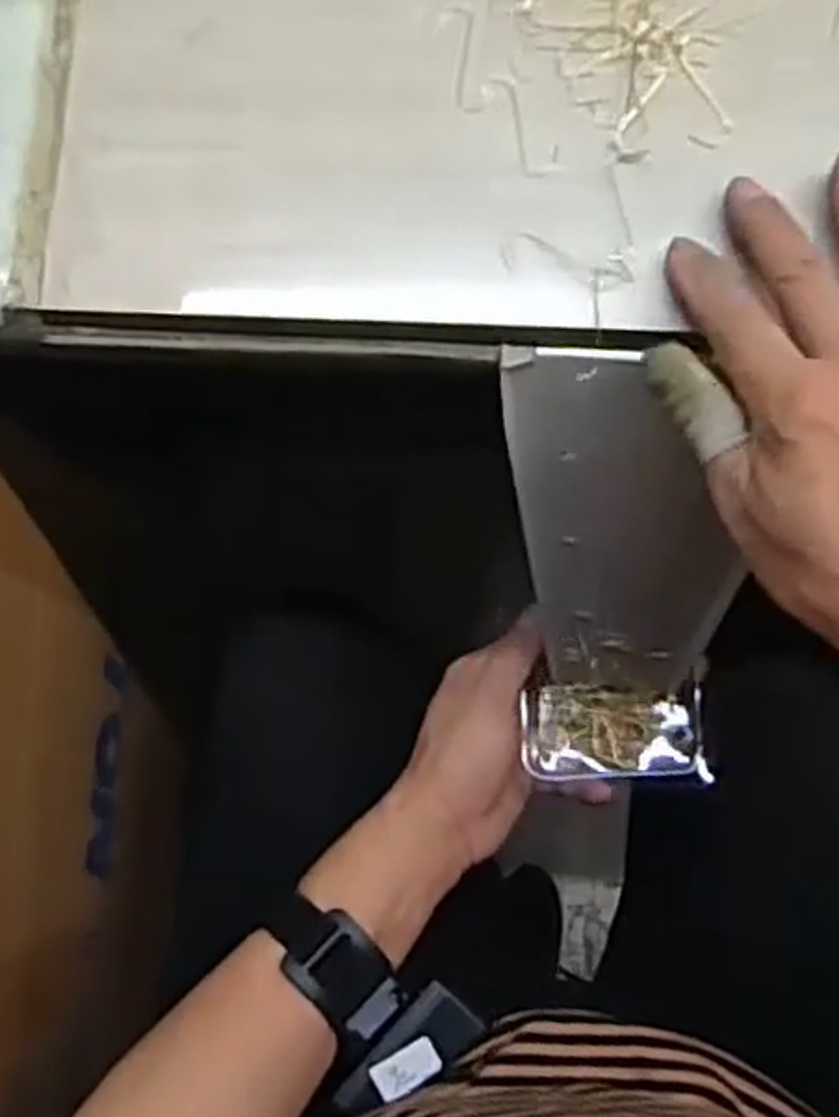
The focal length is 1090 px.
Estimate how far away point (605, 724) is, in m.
0.483
